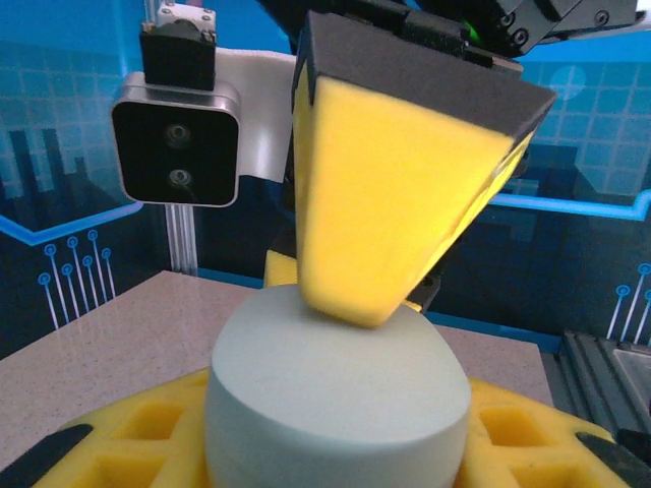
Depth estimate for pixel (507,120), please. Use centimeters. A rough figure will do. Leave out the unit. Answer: 7
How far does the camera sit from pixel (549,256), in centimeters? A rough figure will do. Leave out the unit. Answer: 61
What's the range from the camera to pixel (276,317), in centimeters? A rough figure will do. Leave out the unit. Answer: 6
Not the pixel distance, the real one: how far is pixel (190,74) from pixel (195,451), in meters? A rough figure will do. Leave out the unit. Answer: 0.12
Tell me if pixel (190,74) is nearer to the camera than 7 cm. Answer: No.
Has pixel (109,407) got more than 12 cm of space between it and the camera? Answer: No.
